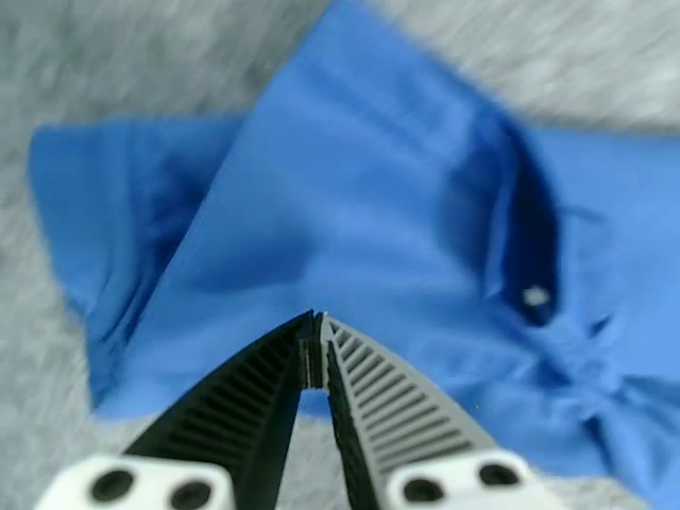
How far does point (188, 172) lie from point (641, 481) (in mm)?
160

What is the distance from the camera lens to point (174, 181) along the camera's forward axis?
0.421 feet

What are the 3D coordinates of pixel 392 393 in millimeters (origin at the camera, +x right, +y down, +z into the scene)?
(12, 28, 95)

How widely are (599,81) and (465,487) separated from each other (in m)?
0.10

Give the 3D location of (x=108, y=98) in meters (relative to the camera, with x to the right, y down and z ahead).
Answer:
(-0.057, -0.039, 0.125)

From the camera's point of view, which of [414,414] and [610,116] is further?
[610,116]

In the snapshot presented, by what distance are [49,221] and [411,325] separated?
0.10 meters

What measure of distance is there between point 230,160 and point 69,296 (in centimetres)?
6.0

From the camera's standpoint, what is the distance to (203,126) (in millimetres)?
125

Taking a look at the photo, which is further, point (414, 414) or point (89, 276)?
point (89, 276)

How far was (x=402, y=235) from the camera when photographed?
0.411ft

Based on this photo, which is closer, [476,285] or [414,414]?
[414,414]

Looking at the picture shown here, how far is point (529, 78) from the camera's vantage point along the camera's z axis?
121 mm

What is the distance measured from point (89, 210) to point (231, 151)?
1.78 inches

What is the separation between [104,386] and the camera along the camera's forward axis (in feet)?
0.45

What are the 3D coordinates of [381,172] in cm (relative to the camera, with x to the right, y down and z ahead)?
(1.3, -2.0, 12.2)

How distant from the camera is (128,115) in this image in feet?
0.41

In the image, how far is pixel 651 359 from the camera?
142 mm

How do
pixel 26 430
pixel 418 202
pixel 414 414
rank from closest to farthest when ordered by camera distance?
pixel 414 414, pixel 418 202, pixel 26 430

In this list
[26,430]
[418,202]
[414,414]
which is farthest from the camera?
[26,430]

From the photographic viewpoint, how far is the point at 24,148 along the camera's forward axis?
0.13m

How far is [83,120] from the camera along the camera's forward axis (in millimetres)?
127

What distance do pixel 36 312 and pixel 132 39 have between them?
3.59 inches
